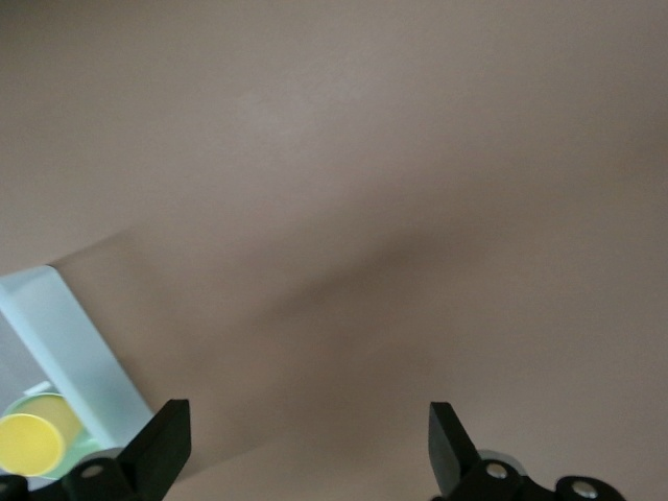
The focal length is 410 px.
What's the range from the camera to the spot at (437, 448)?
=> Roughly 134 mm from the viewpoint.
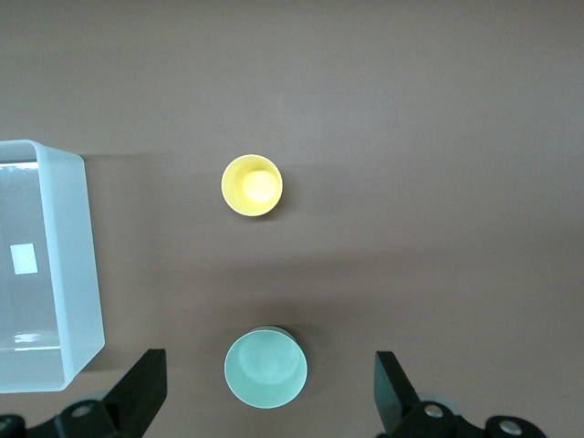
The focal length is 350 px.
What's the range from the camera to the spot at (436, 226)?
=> Roughly 524 mm from the viewpoint.
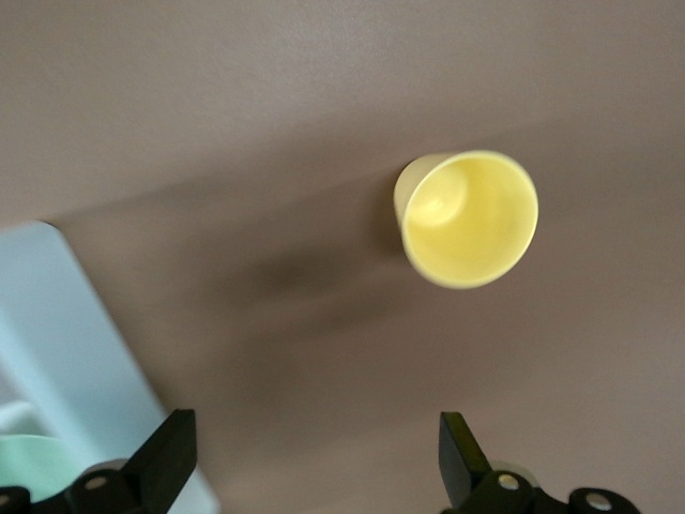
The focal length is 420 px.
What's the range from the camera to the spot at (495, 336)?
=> Roughly 359 mm from the viewpoint.
